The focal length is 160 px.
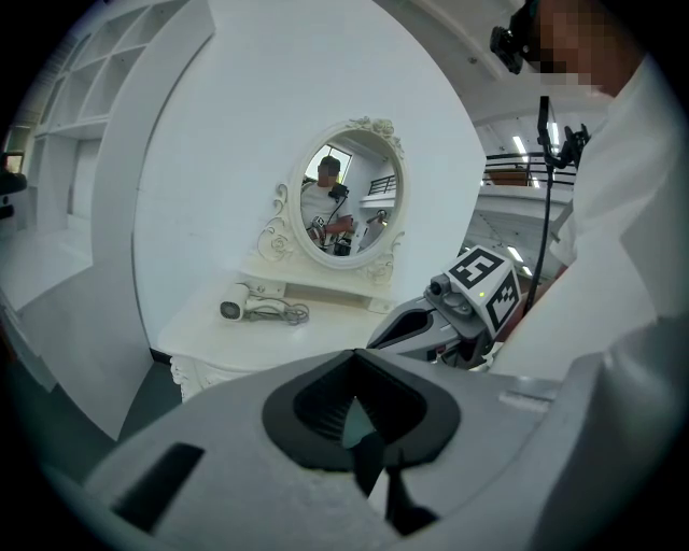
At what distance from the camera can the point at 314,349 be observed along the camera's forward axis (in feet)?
1.411

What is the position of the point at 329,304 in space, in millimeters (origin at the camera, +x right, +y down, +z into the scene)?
(-76, 130, 714)

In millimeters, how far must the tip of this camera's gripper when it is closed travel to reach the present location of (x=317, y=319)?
490

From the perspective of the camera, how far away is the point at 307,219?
659 millimetres

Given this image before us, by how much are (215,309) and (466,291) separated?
0.585m

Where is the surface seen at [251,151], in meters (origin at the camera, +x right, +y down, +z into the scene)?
(-0.378, -0.491, 0.495)

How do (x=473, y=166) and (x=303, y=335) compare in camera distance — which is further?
(x=473, y=166)

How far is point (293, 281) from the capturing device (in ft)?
1.969

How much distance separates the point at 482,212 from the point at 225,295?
12.405ft

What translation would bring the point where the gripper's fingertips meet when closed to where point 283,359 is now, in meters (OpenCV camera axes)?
(-0.162, 0.153, 0.243)

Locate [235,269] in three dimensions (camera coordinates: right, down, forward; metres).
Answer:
(-0.496, -0.024, 0.638)

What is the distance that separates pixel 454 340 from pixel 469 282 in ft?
0.217

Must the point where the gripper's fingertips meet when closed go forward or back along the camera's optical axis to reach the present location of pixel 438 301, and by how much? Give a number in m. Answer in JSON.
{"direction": "forward", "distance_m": 0.083}

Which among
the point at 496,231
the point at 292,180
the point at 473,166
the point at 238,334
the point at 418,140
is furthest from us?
the point at 496,231

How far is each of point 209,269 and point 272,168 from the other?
20.48 inches

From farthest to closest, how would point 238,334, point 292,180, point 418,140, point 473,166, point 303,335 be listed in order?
point 473,166, point 418,140, point 292,180, point 303,335, point 238,334

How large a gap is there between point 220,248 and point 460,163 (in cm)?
143.4

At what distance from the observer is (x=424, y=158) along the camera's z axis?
0.709 metres

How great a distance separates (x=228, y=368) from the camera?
0.275 meters

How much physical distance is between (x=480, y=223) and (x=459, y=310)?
4.356 metres

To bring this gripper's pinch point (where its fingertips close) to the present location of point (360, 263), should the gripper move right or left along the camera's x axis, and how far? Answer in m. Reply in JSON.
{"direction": "right", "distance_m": 0.055}

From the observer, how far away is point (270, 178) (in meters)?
0.552

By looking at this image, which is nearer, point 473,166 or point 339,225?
point 339,225

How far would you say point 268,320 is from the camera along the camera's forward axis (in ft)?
1.505

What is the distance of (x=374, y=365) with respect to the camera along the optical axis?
8.5 cm

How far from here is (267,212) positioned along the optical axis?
0.595m

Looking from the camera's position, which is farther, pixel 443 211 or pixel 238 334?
pixel 443 211
